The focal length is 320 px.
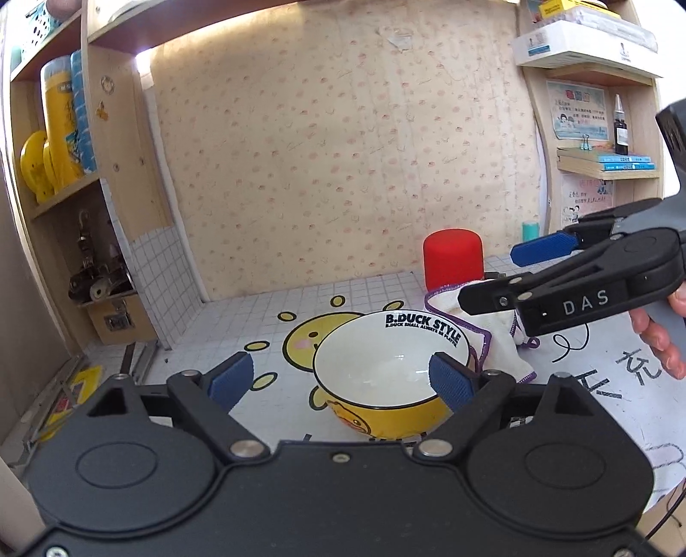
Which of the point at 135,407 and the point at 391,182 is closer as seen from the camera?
the point at 135,407

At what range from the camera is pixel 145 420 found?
0.200 ft

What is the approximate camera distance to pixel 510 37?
1.096ft

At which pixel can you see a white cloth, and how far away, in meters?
[501, 339], 0.264 meters

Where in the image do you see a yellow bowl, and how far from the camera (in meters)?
[386, 368], 0.266 meters

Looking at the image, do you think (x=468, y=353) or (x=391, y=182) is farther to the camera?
(x=391, y=182)

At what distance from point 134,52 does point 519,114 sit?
0.61 m

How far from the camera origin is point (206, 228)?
47.0cm

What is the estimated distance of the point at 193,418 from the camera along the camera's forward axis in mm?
68

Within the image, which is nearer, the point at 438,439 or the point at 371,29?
the point at 438,439

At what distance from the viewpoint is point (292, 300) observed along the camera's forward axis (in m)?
0.48

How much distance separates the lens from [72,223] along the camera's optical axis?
1.324 ft

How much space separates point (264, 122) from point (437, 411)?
41.0cm

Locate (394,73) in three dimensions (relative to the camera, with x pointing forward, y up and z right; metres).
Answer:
(0.372, 0.289, 0.076)

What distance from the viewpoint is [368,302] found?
1.433 ft

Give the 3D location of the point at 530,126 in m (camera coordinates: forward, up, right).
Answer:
(0.394, 0.242, 0.299)

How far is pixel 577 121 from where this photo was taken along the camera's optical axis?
36.7 centimetres

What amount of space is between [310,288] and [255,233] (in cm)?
12.3

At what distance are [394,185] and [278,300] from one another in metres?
0.25
